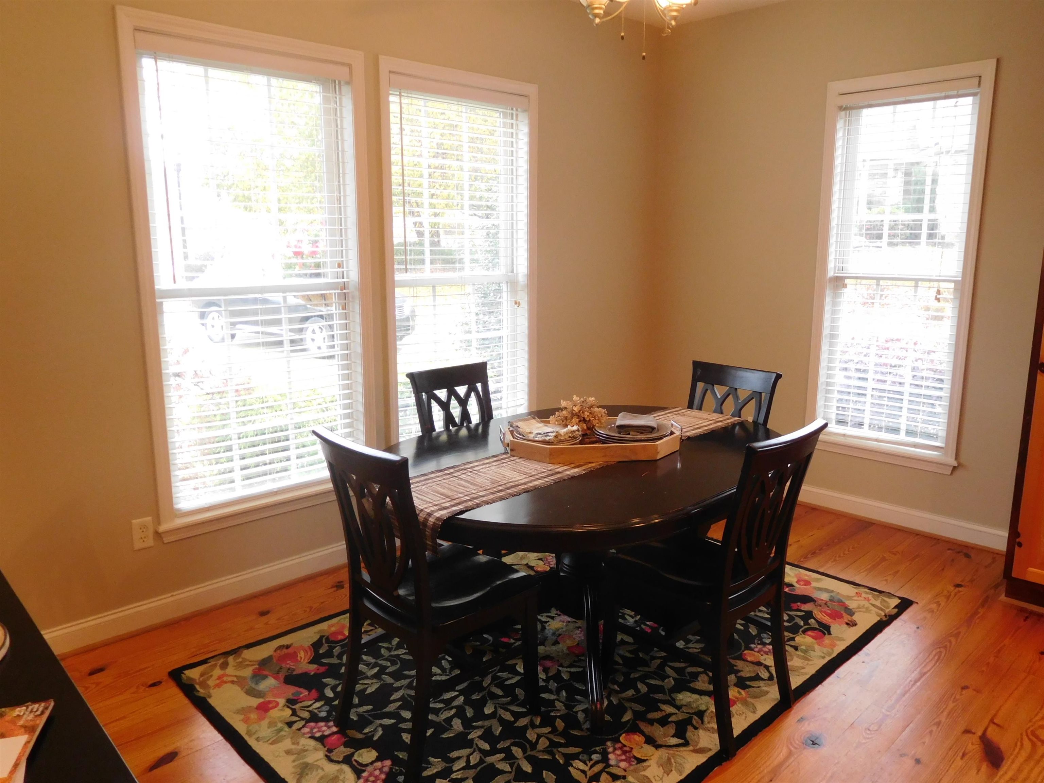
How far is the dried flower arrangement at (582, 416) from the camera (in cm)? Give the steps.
Opposite edges: (550, 417), (606, 417)
Physical size ~ 20.9 cm
Apparent size = 606 - 550 = 56 px
Focal length ~ 750 px
Distance from the camera = focal length * physical size / apparent size = 750 * 20.9 / 56 = 279.9 cm
